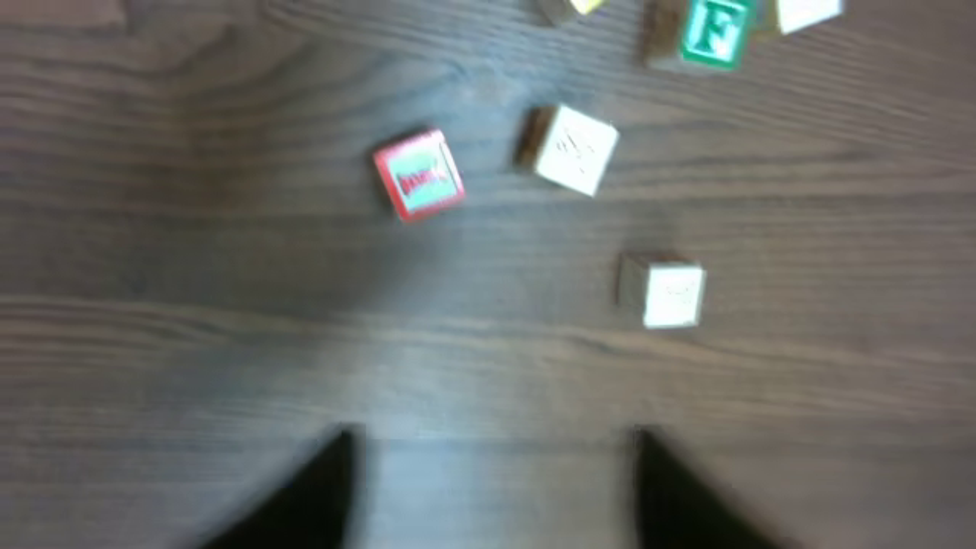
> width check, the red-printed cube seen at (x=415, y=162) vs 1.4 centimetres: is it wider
yes
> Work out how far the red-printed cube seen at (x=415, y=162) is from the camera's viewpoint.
approx. 19.8 centimetres
